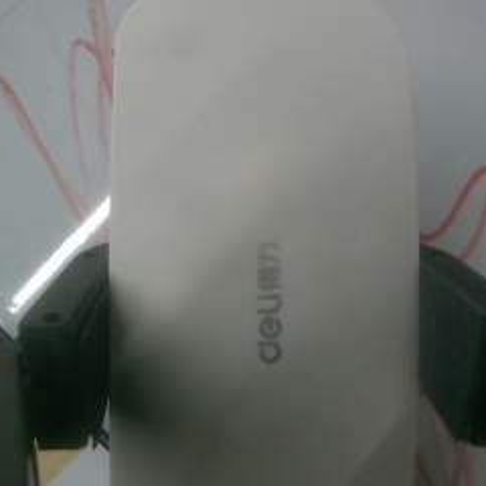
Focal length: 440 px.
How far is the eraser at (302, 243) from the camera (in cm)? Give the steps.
True size ~ 6.0 cm
Edges: (110, 243), (418, 243)
Apparent size = 418 - 110 = 308 px
Distance from the camera = focal length * true size / apparent size = 440 * 6.0 / 308 = 8.6 cm
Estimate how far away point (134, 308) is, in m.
0.08
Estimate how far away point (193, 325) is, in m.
0.08
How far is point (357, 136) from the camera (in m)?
0.09
